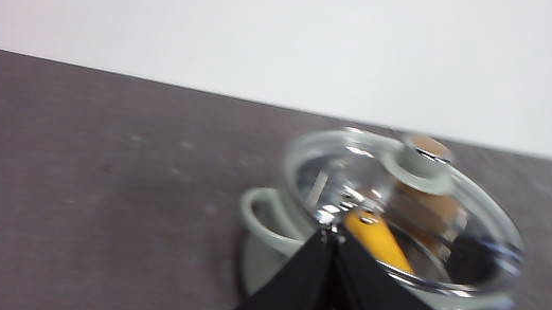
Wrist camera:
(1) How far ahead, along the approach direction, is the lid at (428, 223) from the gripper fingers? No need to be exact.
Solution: Around 30 centimetres forward.
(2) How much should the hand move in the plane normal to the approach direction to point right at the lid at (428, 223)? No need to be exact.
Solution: Shift 9 centimetres right and 17 centimetres down.
